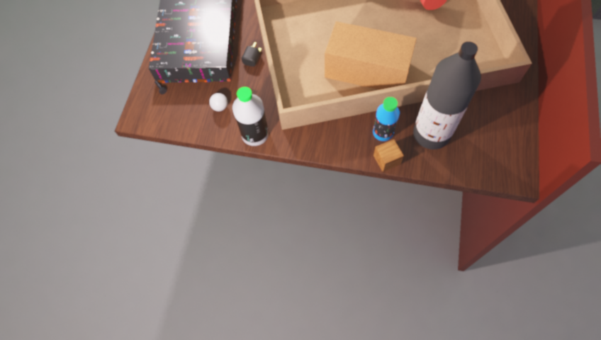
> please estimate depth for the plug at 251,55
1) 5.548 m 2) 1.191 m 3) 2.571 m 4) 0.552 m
2) 1.191 m
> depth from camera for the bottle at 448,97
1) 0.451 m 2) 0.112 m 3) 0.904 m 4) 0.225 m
3) 0.904 m
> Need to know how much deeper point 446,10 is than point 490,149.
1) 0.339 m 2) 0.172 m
2) 0.172 m
